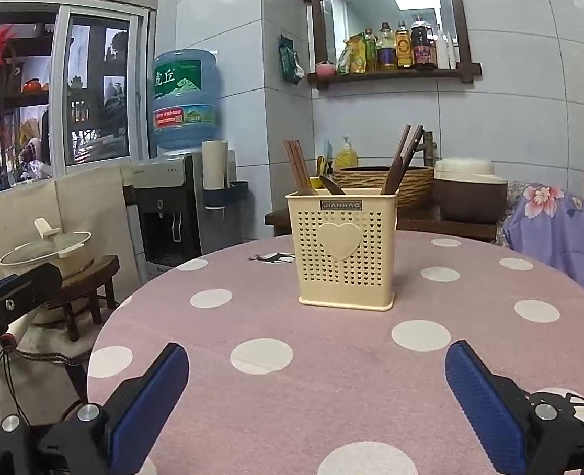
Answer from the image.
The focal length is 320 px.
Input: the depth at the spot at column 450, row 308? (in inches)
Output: about 15.4 in
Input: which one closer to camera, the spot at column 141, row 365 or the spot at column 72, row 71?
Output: the spot at column 141, row 365
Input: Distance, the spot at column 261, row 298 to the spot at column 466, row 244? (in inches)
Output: about 18.6 in
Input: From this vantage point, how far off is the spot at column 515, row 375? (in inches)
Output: about 9.3 in
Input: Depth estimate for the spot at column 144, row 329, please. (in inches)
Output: about 15.9 in
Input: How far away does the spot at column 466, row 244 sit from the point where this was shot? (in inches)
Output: about 25.5 in
